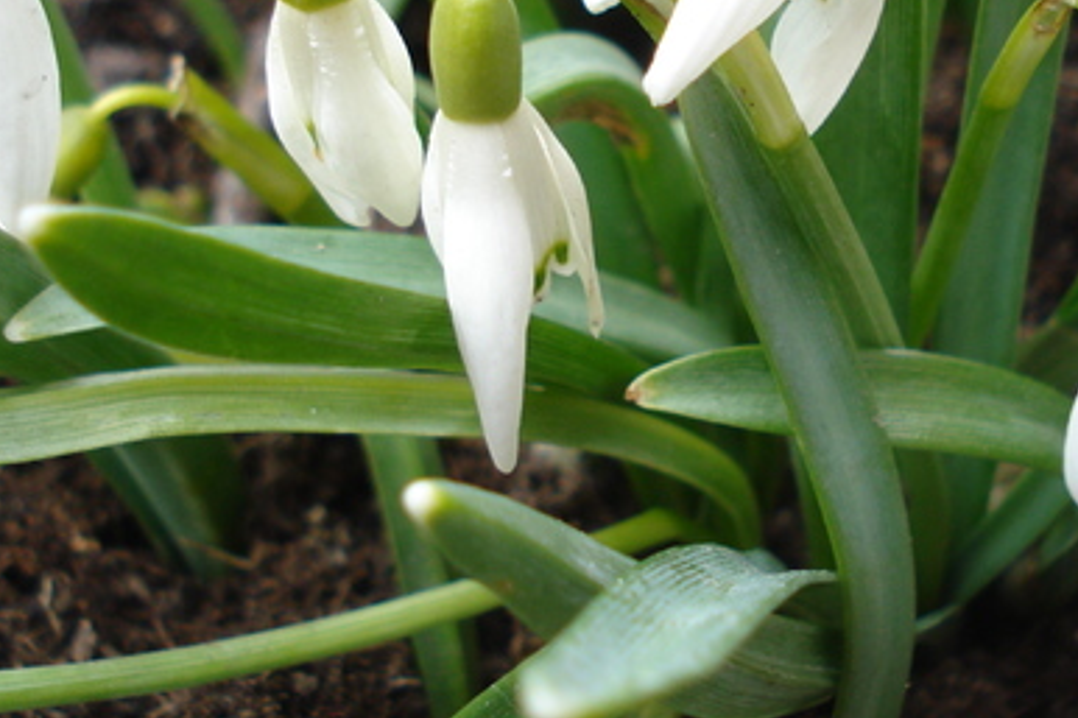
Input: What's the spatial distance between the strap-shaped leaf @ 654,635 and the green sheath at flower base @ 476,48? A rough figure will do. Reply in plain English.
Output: About 3 cm apart.
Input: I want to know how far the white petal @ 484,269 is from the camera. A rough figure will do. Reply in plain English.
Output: About 12 cm from the camera.
